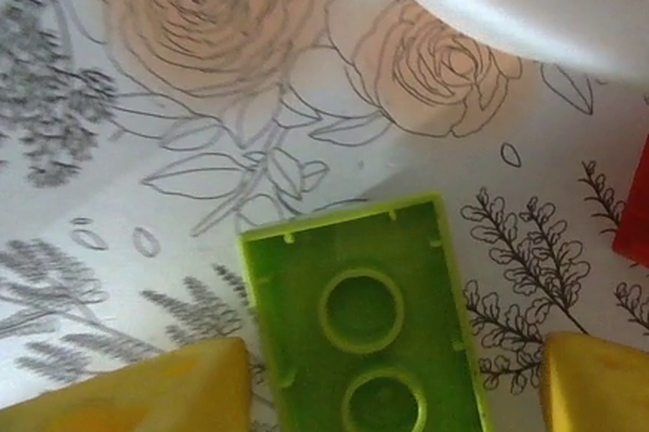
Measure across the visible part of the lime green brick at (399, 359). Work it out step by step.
Real size ≈ 3.4 cm
Opposite edges: (272, 390), (470, 343)
Apparent size = √((470 - 272)² + (390 - 343)²) = 204 px
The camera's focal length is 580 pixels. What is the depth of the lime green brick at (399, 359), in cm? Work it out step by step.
Distance from the camera = focal length × real size / apparent size = 580 × 3.4 / 204 = 9.7 cm
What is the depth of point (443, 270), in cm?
9.7
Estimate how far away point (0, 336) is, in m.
0.102
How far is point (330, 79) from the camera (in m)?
0.101
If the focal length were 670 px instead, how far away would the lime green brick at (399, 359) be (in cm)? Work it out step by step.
Distance from the camera = focal length × real size / apparent size = 670 × 3.4 / 204 = 11.2 cm
